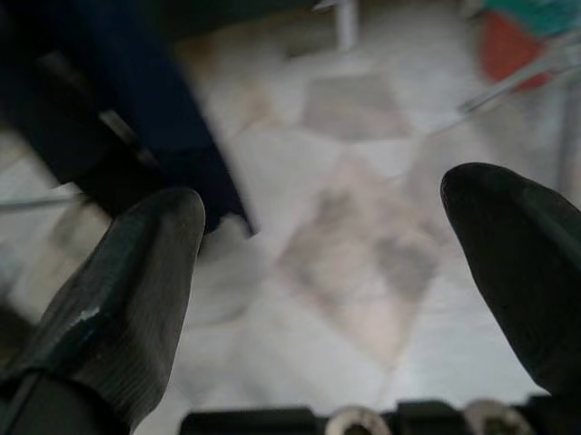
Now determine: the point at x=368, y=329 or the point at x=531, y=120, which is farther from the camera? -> The point at x=531, y=120 is farther.
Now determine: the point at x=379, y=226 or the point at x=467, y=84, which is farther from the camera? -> The point at x=467, y=84 is farther.
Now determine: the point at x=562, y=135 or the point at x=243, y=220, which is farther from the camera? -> The point at x=562, y=135 is farther.
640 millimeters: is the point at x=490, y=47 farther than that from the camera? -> yep
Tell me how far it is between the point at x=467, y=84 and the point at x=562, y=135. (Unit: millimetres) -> Roughly 253 millimeters.
